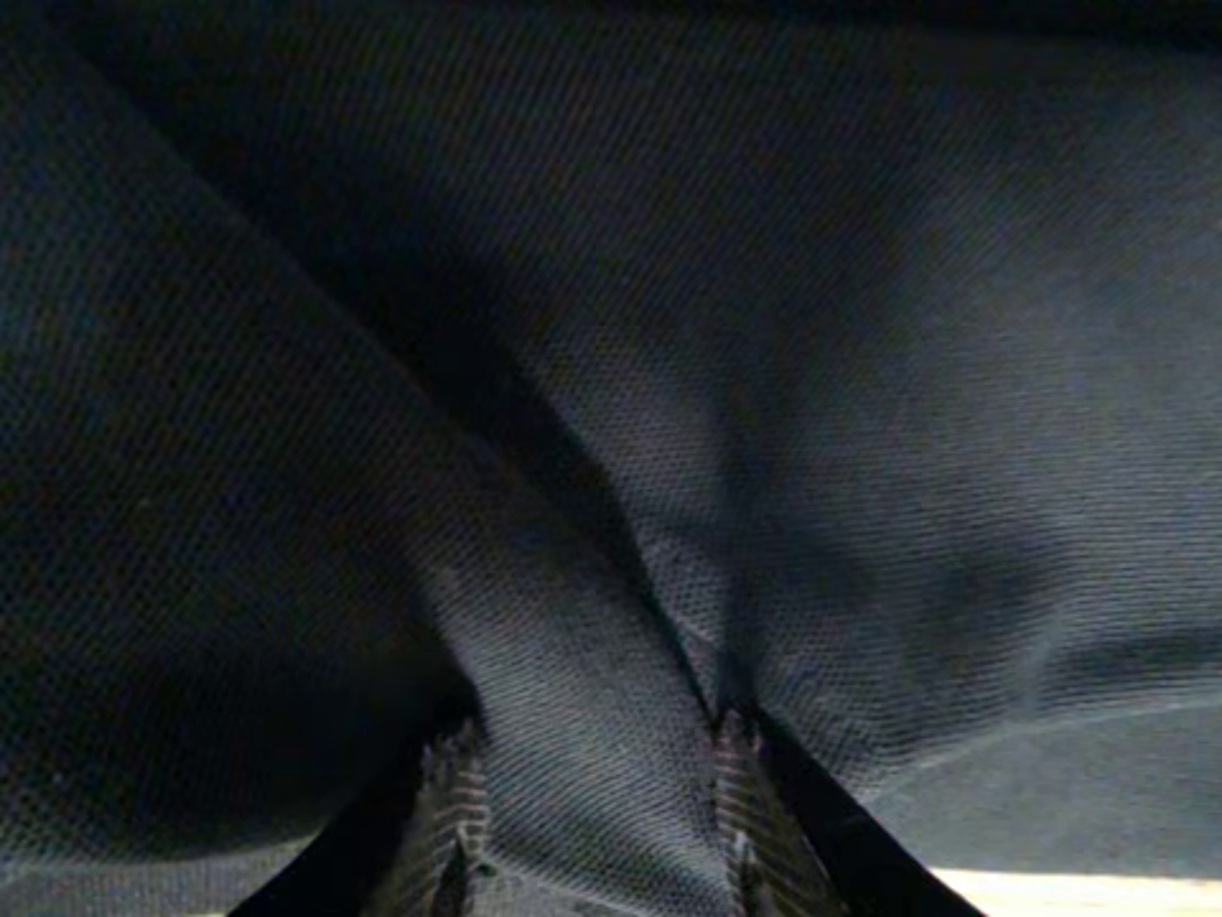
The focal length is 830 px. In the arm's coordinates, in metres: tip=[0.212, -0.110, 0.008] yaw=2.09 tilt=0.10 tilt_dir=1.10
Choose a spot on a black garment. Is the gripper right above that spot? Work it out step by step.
Black garment: pixel (581, 368)
Spot straight below the gripper: (593, 753)
Error right in the picture ≈ -0.001 m
Error up in the picture ≈ 0.041 m
Picture right, in the arm's axes = (cos(yaw), sin(yaw)) = (cos(2.09), sin(2.09)) = (-0.496, 0.868)
Picture up, in the arm's axes = (-sin(yaw), cos(yaw)) = (-0.868, -0.496)
Move = error right · picture right + error up · picture up = -0.001 · (-0.496, 0.868) + 0.041 · (-0.868, -0.496) = (-0.035, -0.021) m
Goal = tip + move = (0.212, -0.110) + (-0.035, -0.021) = (0.177, -0.131) m
Length of the move = √((-0.035)² + (-0.021)²) = 0.041 m
Lined up (within 0.02 m)? 0.041 ≥ 0.02, so no
